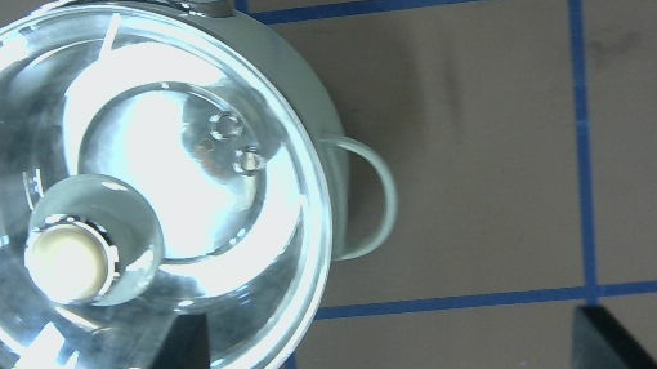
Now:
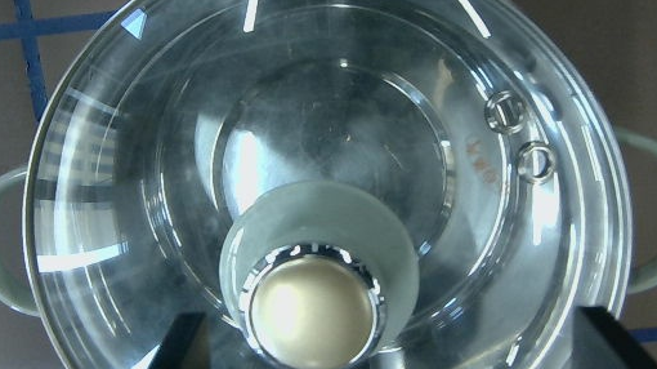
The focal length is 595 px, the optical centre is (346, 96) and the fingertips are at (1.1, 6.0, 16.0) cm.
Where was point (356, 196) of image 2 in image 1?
[128, 186]
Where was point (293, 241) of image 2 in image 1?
[68, 212]
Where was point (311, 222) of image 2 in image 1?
[85, 202]
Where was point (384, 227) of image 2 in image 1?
[145, 208]
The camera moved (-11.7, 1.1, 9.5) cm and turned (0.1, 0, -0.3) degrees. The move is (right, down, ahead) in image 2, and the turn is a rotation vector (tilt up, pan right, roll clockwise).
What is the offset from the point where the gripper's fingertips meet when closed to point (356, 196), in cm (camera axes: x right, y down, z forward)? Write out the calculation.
In image 1: (128, 186)
Lens distortion: small
With the camera's turn undone = (128, 186) rotated by (-0.1, 0, 0.3) degrees = (127, 186)
Parallax in x = 127 - 356 = -229 px
Pixels from centre = 127 - 346 = -219 px
Depth = (focal length * move right - pixels from centre * move ahead) / parallax = (595 * (-11.7) - (-219) * 9.5) / (-229) = (-6961.5 - (-2080.5)) / (-229) = -4881 / (-229) = 21.3 cm
Right of the camera = (x - centre x) * depth / focal length = (356 - 346) * 21.3 / 595 = 0.4 cm
Down from the camera = (y - centre y) * depth / focal length = (196 - 96) * 21.3 / 595 = 3.6 cm
From the fingertips = (right, down, depth) - fingertips = (0.4, 3.6, 21.3) - (1.1, 6.0, 16.0) = (-0.7, -2.4, 5.3) cm
Would the fingertips close on that exact spot? no
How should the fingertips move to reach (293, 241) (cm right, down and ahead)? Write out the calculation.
In image 1: (68, 212)
Lens distortion: small
With the camera's turn undone = (68, 212) rotated by (-0.1, 0, 0.3) degrees = (67, 212)
Parallax in x = 67 - 293 = -226 px
Pixels from centre = 67 - 346 = -279 px
Depth = (focal length * move right - pixels from centre * move ahead) / parallax = (595 * (-11.7) - (-279) * 9.5) / (-226) = (-6961.5 - (-2650.5)) / (-226) = -4311 / (-226) = 19.1 cm
Right of the camera = (x - centre x) * depth / focal length = (293 - 346) * 19.1 / 595 = -1.7 cm
Down from the camera = (y - centre y) * depth / focal length = (241 - 96) * 19.1 / 595 = 4.7 cm
From the fingertips = (right, down, depth) - fingertips = (-1.7, 4.7, 19.1) - (1.1, 6.0, 16.0) = (-2.8, -1.3, 3.1) cm
Would the fingertips close on that exact spot? no
